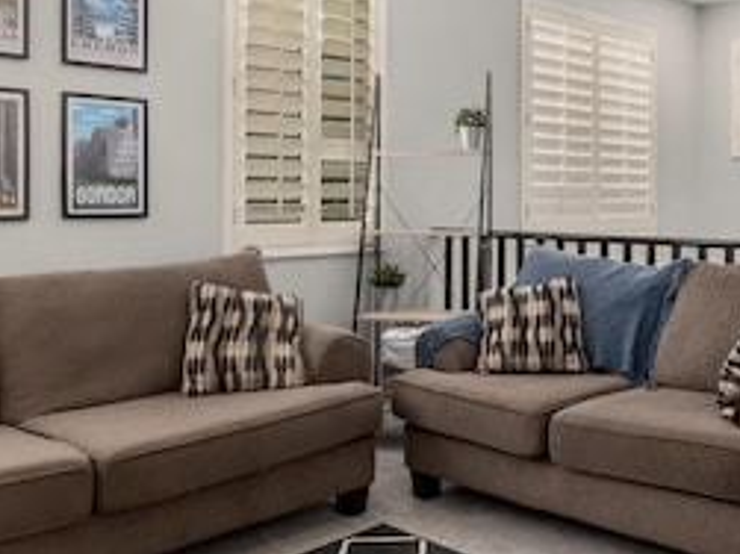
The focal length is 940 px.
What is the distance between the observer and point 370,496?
3.73 meters

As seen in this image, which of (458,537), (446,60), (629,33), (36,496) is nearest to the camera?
(36,496)

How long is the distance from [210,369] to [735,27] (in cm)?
524

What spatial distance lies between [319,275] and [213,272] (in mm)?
944

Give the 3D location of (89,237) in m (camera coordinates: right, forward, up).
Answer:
(-1.09, 3.99, 0.17)

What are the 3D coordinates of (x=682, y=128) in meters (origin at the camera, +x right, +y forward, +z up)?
(2.43, 6.94, 1.15)

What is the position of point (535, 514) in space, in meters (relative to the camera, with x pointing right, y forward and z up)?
(0.61, 3.44, -0.85)

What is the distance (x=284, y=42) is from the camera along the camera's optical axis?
4490mm

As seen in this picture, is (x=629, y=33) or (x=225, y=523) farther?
(x=629, y=33)

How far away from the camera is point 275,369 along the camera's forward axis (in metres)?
3.57

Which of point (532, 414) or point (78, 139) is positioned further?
point (78, 139)

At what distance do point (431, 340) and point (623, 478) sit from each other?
1.10 metres

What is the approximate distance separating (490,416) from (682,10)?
4877 mm

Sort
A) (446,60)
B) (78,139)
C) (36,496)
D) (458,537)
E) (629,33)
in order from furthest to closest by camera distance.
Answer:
(629,33)
(446,60)
(78,139)
(458,537)
(36,496)

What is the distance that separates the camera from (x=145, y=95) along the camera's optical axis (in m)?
4.09

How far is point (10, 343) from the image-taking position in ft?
11.1

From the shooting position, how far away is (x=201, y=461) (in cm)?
300

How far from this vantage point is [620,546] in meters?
3.10

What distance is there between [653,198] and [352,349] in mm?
3851

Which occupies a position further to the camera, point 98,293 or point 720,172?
point 720,172

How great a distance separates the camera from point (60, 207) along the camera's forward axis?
390 centimetres

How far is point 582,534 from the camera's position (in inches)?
127

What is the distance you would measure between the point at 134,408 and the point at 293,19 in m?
2.08
